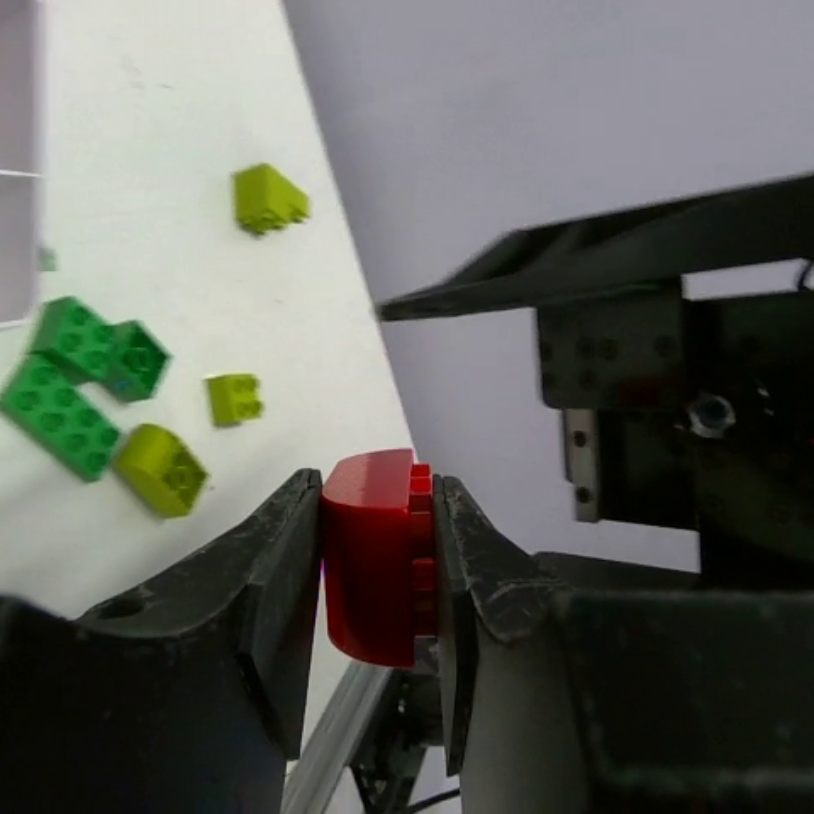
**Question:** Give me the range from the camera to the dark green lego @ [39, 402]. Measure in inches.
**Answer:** 12.2 in

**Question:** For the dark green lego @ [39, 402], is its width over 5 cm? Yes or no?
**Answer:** no

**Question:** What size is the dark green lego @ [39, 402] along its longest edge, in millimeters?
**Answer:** 62 mm

